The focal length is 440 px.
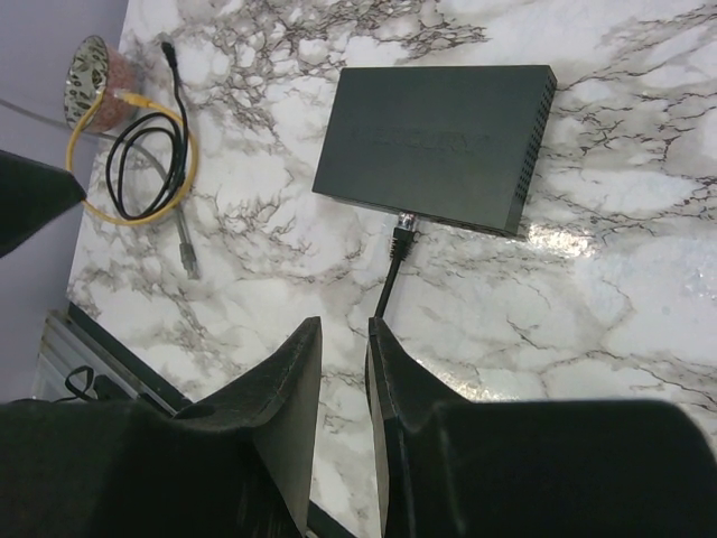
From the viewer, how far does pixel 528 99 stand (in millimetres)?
257

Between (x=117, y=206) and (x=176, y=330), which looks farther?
(x=117, y=206)

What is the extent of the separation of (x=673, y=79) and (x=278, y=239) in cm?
30.5

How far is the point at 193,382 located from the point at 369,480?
0.744 feet

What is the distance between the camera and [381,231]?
13.33 inches

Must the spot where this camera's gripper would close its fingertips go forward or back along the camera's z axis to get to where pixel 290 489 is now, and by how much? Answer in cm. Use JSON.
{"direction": "back", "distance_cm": 5.5}

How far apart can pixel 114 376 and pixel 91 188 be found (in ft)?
0.891

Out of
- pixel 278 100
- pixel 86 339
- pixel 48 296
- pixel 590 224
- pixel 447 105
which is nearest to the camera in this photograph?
pixel 590 224

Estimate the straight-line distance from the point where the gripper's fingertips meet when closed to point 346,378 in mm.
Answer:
209

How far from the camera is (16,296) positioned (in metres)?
0.632

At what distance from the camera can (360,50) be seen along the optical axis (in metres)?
0.364

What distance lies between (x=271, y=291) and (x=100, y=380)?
327 mm

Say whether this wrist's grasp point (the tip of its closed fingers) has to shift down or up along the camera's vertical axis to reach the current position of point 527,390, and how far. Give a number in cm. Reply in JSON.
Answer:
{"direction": "down", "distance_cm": 5.4}

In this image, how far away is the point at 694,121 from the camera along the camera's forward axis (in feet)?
0.760

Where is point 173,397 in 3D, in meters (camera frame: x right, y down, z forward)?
(-0.206, 0.137, 0.477)

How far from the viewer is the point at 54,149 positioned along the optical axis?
607 millimetres

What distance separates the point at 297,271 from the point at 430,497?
1.124 feet

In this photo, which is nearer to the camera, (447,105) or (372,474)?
(447,105)

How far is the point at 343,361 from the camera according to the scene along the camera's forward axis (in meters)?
0.350

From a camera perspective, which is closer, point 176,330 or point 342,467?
point 342,467

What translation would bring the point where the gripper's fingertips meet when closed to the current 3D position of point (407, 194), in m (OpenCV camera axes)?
(0.037, -0.072, 0.150)

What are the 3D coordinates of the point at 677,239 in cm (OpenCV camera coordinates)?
(16.8, -1.7, 23.2)

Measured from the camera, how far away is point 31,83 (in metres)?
0.569

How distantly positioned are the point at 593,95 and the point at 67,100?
61.1 centimetres

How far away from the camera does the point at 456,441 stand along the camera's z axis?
0.037 m

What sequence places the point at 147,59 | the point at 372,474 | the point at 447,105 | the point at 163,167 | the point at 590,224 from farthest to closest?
the point at 147,59
the point at 163,167
the point at 372,474
the point at 447,105
the point at 590,224

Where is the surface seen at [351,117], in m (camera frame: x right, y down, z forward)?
(-0.008, -0.116, 0.330)
